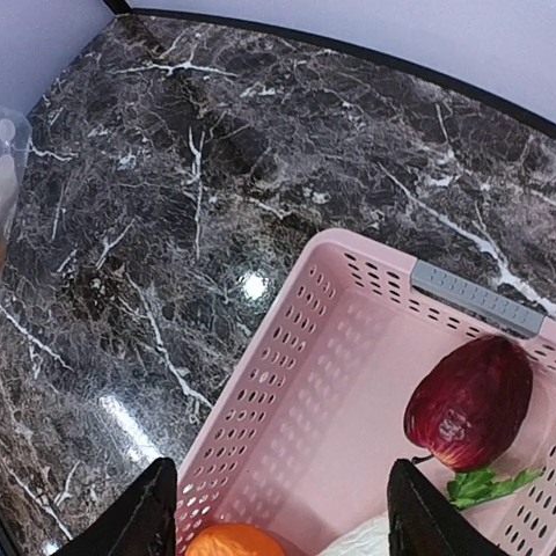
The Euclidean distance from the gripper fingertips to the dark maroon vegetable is 143 mm.
